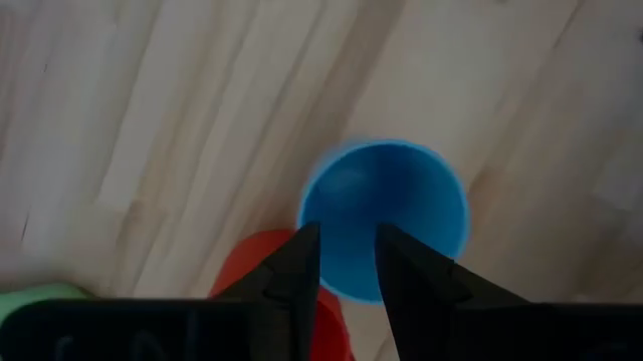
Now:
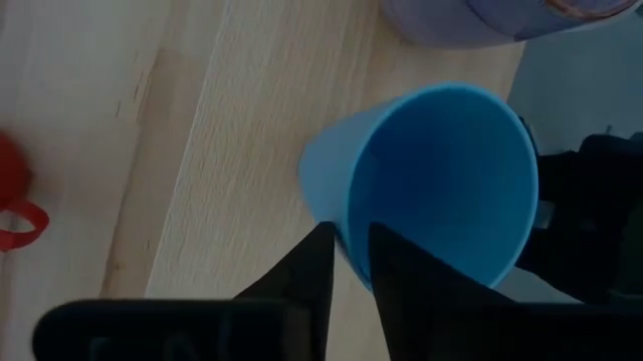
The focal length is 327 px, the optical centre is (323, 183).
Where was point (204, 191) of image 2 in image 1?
out of view
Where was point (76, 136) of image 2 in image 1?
hidden
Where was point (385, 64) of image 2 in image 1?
out of view
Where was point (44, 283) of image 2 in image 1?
out of view
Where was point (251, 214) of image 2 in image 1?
out of view
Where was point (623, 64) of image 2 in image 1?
out of view
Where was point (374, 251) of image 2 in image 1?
on the gripper
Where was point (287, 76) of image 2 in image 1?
out of view
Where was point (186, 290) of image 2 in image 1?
out of view
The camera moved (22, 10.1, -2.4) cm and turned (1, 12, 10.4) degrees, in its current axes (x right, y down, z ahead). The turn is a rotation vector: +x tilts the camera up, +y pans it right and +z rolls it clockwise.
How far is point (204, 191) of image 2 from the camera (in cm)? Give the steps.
In image 1: out of view, so can't triangulate
Estimated depth ≈ 18.7 cm
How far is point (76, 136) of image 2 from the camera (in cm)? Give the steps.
In image 1: hidden, so can't triangulate
Estimated depth ≈ 28.6 cm
